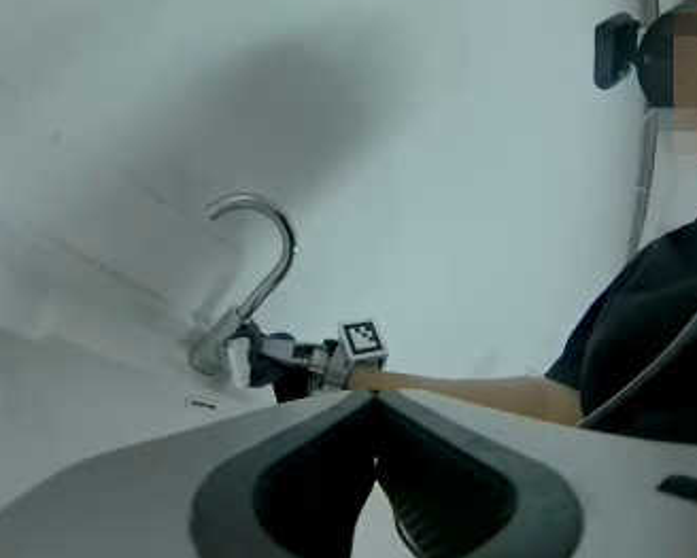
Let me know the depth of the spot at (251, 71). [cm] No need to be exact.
36 centimetres
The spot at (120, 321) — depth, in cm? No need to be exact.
41 centimetres
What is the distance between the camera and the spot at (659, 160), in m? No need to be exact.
1.39 metres
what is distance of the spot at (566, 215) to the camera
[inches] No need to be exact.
41 inches
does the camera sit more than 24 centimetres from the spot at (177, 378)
yes
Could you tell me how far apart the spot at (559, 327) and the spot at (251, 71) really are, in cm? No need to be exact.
193 centimetres
